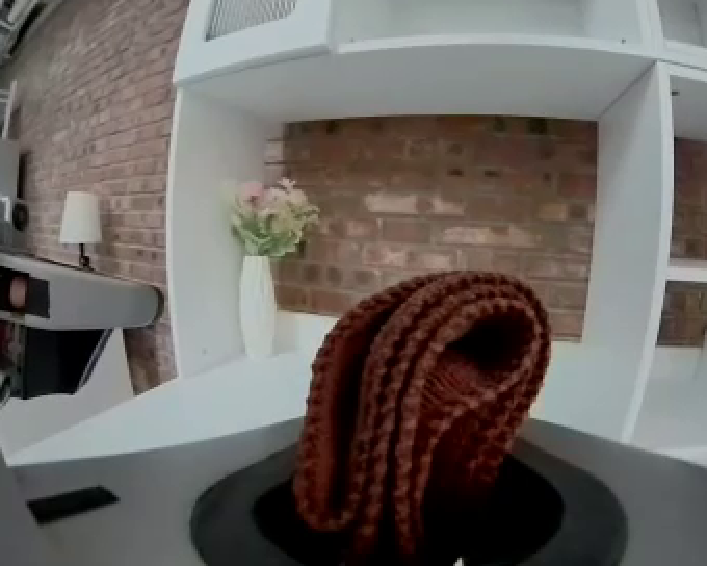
### Which has the larger distance to the camera, pixel (283, 211) or pixel (664, 117)? Answer in a sentence.
I'd go with pixel (283, 211).

### Determine whether pixel (412, 325) is located at a distance greater than 3 centimeters from the camera.
Yes.

### How much farther from the viewer is pixel (556, 163) than pixel (541, 406) in centimetres? Tell me briefly.
7 centimeters behind.

### What distance separates pixel (699, 367) from the camera in centimetres? Answer in a sentence.
It's 38 centimeters away.

### Quick one: depth of pixel (554, 361) in centimetres? Tell me briefly.
Maybe 50 centimeters.

### Give me the direct distance from pixel (283, 211) to pixel (556, 163). In centimetres, please. Tell me briefly.
Best guess: 56 centimeters.

